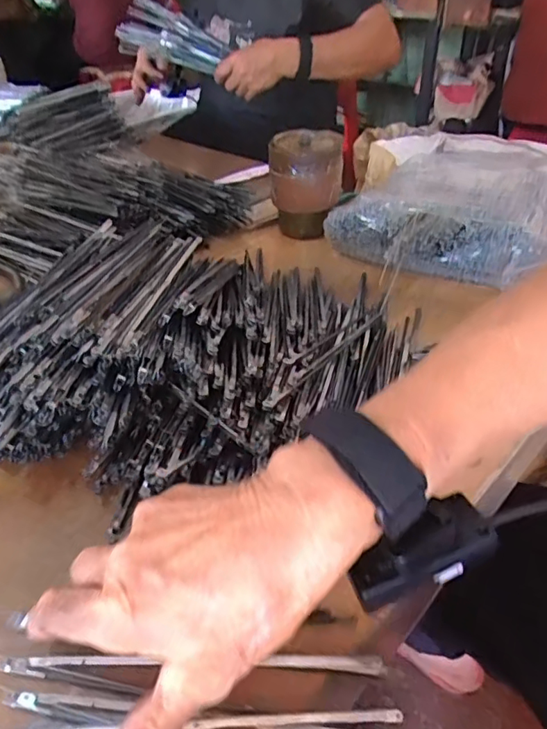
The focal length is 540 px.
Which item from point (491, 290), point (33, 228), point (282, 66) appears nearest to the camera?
point (491, 290)

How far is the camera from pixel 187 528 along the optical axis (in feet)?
0.771

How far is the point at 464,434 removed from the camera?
23.3 cm

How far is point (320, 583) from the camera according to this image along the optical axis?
21.7 centimetres

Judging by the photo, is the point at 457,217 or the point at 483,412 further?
the point at 457,217

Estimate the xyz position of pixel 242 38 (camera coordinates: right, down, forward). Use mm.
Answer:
(-67, -712, 1179)

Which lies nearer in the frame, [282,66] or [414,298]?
[414,298]

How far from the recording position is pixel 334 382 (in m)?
0.411

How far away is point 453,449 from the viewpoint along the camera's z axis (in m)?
0.231

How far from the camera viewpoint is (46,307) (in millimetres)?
397

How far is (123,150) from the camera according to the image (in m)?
0.802

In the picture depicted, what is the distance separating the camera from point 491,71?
229.7 centimetres

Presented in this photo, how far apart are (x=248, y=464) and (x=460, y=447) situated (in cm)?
15.8

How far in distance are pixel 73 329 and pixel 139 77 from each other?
1.029 metres

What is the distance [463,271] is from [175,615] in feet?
1.507

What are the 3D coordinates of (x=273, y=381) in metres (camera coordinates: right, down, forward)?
(0.000, 0.011, 0.361)

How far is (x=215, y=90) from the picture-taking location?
1.165 metres

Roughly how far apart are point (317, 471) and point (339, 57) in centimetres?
114.2

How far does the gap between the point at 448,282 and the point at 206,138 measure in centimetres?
98.6

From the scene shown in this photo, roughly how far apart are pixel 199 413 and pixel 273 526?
0.151 meters

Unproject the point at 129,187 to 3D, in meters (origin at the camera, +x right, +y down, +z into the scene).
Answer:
(-0.161, -0.197, 0.603)

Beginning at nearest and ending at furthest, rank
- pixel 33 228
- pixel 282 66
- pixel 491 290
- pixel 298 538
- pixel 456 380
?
pixel 298 538, pixel 456 380, pixel 491 290, pixel 33 228, pixel 282 66

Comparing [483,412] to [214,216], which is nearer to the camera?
[483,412]
